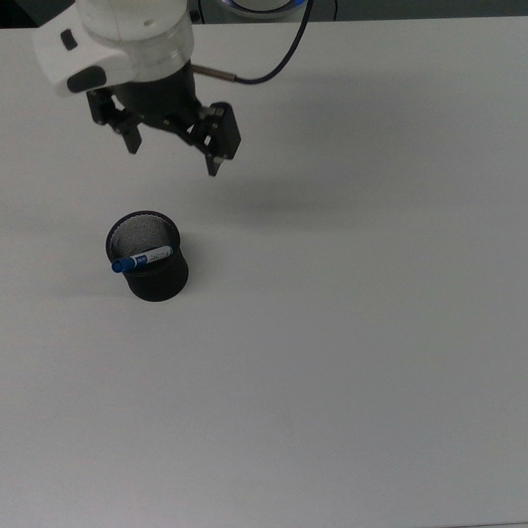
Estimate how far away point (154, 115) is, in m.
0.600
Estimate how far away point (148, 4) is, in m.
0.488
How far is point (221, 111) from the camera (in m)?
0.624
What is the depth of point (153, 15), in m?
0.499
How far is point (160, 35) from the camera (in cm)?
51.4
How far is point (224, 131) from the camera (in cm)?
63.4
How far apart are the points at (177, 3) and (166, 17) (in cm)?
1.6
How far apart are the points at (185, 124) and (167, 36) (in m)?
0.129
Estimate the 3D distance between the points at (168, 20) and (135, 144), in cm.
22.8
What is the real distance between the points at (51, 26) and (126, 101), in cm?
8.6
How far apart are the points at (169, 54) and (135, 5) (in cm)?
5.7
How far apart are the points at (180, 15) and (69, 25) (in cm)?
9.3
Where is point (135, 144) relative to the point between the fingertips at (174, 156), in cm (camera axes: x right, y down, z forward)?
-4.2, -1.3, -0.6
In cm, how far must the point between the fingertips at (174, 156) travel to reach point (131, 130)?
5.3
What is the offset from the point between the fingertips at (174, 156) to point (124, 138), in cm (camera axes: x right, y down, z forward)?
-5.2, -1.7, -1.5
